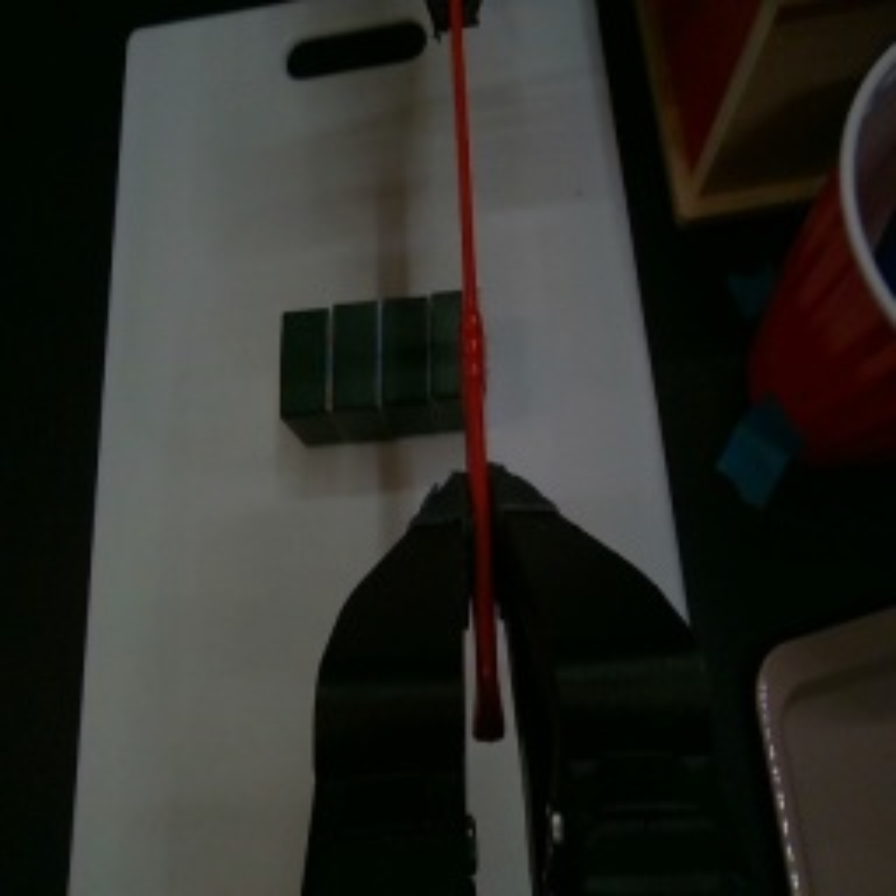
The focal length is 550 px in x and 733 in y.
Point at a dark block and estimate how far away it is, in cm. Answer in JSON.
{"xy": [302, 337], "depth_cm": 23.1}
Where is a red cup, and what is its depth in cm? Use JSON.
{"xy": [827, 341], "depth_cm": 18.1}
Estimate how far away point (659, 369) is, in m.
0.244
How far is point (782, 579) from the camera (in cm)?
22.6
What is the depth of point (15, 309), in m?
0.276
